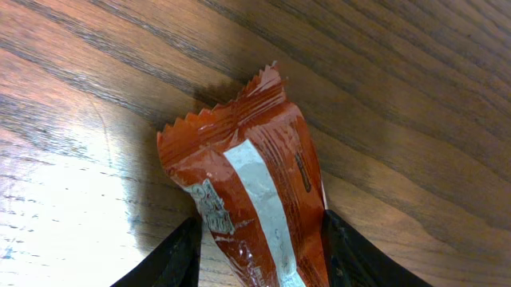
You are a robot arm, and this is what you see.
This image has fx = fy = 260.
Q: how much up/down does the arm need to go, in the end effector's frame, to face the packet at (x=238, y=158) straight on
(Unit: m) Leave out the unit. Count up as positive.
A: +0.034
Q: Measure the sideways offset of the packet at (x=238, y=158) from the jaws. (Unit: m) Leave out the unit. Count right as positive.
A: -0.004
